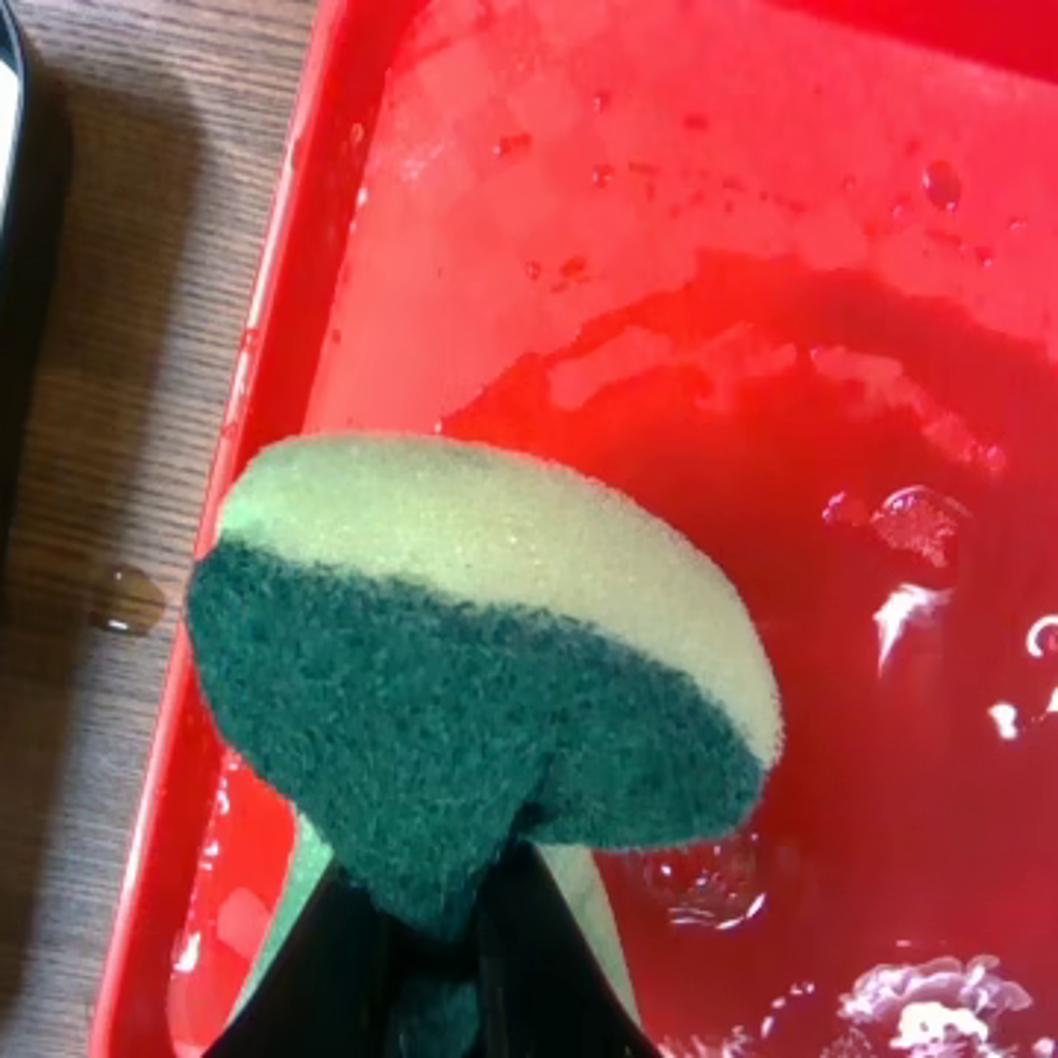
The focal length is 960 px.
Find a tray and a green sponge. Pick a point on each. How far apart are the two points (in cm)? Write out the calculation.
Tray: pixel (900, 274), depth ≈ 19.3 cm
Green sponge: pixel (489, 680), depth ≈ 7.1 cm
Offset across the image ≈ 10.9 cm
Depth offset = 19.3 - 7.1 = 12.2 cm
Distance = sqrt(offset across the image^2 + depth offset^2) = sqrt(10.9^2 + 12.2^2) = 16.4 cm
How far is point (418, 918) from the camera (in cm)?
7.6
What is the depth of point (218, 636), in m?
0.074
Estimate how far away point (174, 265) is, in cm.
19.2
